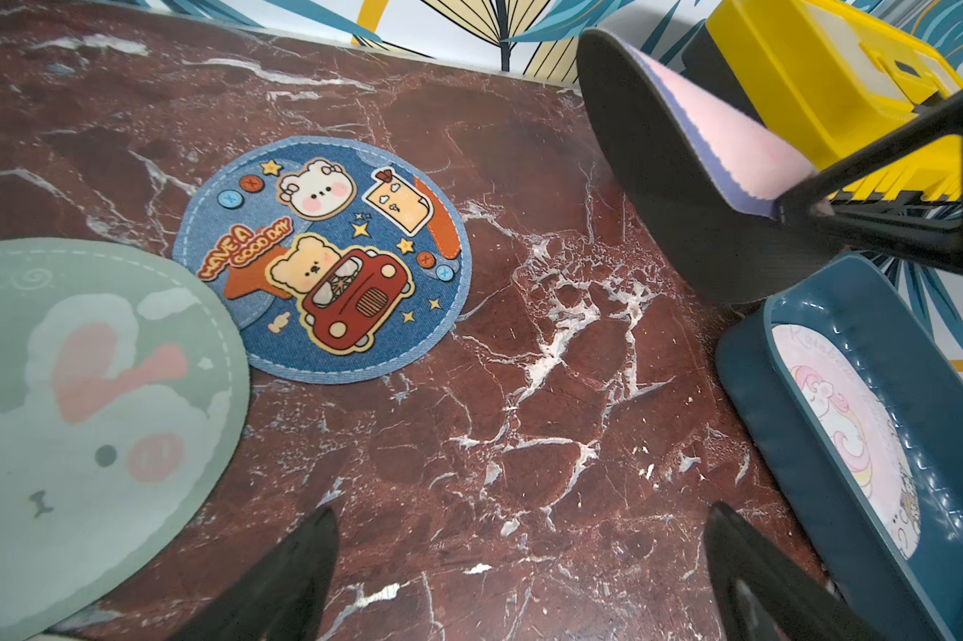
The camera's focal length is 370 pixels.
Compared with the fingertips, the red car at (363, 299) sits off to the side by 4.2in to the left.
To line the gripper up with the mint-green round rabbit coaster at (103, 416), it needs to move 8.0in to the left.
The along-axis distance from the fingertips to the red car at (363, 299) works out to 6.4in.
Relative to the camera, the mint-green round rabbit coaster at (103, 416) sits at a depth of 7.1in.
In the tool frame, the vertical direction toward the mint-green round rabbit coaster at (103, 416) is down.
